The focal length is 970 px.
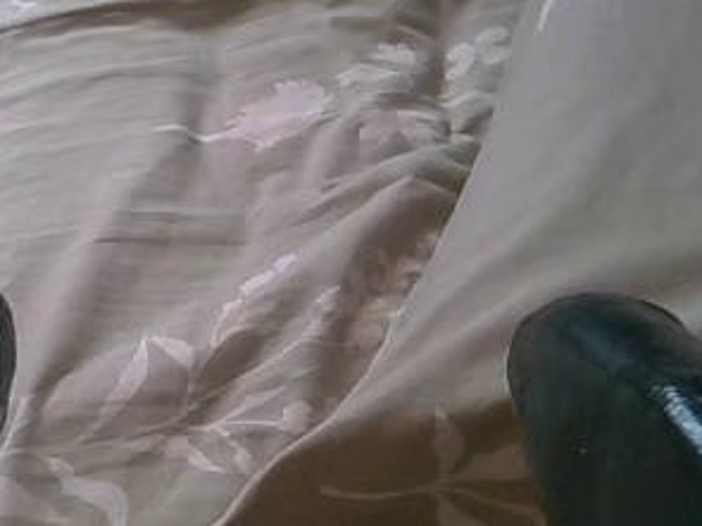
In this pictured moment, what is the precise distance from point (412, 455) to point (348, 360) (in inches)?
4.93

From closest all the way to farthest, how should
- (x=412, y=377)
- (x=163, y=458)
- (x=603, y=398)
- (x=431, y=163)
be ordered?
(x=603, y=398)
(x=412, y=377)
(x=163, y=458)
(x=431, y=163)

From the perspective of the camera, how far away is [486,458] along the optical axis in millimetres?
291

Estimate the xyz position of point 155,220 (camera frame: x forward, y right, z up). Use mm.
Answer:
(483, -101, 22)

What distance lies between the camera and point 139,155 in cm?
52.2

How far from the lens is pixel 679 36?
41.4cm

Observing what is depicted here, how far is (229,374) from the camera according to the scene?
408 millimetres

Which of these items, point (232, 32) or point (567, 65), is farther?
point (232, 32)

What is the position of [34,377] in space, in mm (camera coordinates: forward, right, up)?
(405, -139, -50)

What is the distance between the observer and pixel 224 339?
42.2cm

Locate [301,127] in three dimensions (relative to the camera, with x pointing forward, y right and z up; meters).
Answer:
(0.539, -0.030, 0.075)

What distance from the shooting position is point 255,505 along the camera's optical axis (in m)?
0.301

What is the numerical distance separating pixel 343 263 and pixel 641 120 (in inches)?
5.73

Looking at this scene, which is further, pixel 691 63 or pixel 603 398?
pixel 691 63

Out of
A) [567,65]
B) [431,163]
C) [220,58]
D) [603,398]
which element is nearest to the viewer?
[603,398]

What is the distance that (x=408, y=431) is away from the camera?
29.2 cm

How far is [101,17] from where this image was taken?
0.617m

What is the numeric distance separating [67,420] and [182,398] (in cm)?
4.9

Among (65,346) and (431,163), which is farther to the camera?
(431,163)

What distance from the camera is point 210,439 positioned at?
38.6 centimetres

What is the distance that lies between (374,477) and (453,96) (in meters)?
0.312

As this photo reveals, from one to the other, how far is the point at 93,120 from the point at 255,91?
0.315 feet

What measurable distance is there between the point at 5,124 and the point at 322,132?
18.5cm
